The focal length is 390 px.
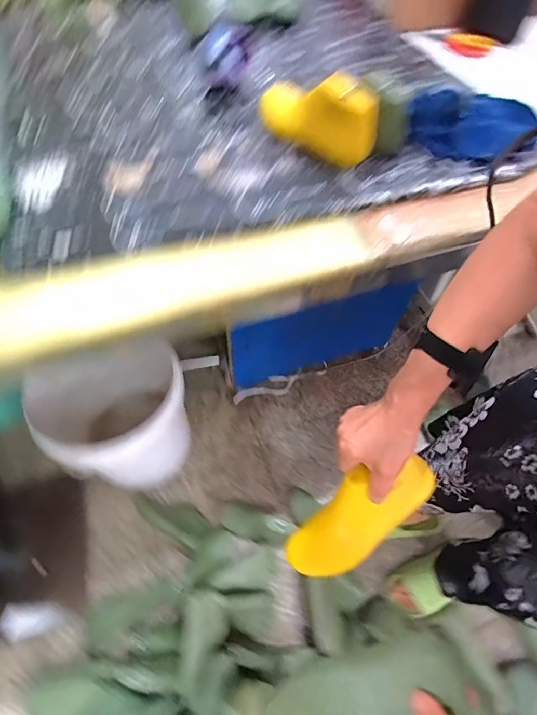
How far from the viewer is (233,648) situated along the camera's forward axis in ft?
2.635

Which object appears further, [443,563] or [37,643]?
[37,643]

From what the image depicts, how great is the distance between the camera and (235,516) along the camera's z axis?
39.75 inches

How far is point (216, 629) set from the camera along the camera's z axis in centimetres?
82.3

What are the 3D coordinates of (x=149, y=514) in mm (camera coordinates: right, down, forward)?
(-294, 389, 963)

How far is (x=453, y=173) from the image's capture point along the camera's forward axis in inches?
22.85

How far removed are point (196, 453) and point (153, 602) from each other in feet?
1.168

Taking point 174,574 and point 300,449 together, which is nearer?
point 174,574

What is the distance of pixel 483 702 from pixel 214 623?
0.586 m

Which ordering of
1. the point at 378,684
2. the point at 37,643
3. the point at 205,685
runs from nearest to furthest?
the point at 378,684
the point at 205,685
the point at 37,643

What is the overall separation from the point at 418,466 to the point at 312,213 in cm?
35.2

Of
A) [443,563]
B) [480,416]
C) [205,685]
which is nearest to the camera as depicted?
[480,416]

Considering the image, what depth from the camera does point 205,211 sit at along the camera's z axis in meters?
0.515

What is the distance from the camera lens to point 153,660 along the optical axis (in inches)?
31.33

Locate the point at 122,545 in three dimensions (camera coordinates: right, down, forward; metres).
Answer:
(-0.355, 0.458, 0.952)

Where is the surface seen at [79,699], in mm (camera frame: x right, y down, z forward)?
(-379, 688, 783)

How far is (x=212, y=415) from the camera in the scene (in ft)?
3.759

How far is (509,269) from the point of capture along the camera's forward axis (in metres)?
0.335

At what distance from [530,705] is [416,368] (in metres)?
0.928

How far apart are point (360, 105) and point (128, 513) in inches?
39.46

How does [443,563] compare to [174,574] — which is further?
[174,574]

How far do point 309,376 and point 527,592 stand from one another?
78.5 cm

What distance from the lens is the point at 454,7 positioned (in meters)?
1.075
